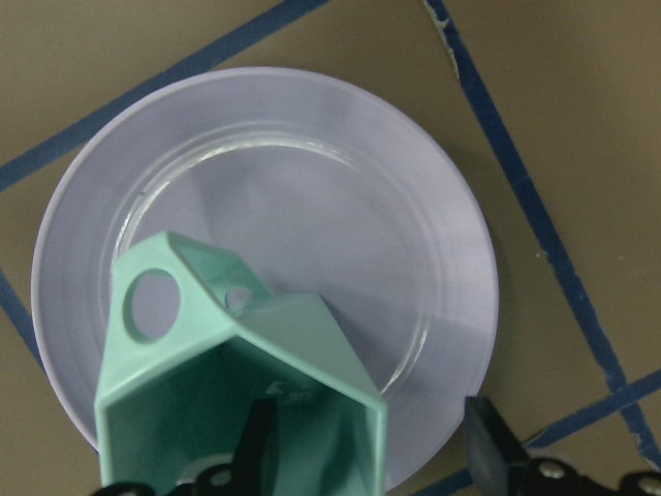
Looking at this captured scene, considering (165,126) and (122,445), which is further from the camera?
(165,126)

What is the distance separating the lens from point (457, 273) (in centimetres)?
23.7

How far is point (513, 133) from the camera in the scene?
0.246m

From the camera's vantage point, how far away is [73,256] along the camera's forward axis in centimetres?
23.3

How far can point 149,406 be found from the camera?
165 millimetres

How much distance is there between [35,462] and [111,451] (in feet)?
0.566

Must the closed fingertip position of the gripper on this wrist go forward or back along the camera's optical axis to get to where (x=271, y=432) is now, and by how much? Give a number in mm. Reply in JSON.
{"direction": "back", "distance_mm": 23}

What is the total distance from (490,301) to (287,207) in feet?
0.366

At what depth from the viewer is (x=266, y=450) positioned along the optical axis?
13.0cm

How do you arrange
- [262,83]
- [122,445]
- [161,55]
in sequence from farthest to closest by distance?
[161,55] > [262,83] > [122,445]

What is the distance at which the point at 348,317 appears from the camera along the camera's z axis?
25.3 centimetres

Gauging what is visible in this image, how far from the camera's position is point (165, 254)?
0.176 metres

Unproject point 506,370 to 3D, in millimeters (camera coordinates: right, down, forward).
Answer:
(93, 67, 260)

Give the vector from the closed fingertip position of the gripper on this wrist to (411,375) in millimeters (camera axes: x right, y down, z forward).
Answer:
(28, 8, 87)

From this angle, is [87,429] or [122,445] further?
[87,429]

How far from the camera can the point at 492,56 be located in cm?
24.1

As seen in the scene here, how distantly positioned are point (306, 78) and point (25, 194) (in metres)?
0.158

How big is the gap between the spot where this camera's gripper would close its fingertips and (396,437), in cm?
9.4

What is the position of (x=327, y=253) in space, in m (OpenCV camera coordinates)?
(-0.004, 0.003, 0.251)

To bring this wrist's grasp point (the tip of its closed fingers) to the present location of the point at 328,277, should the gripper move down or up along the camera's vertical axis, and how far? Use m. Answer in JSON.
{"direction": "up", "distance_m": 0.042}

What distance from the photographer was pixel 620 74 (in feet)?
0.793

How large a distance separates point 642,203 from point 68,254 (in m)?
0.292

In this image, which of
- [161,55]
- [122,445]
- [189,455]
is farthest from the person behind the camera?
[161,55]

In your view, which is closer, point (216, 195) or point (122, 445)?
point (122, 445)

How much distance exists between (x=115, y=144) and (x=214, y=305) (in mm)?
119

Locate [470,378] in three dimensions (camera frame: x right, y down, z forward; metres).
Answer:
(0.067, 0.065, 0.237)

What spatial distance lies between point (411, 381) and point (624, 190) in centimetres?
14.9
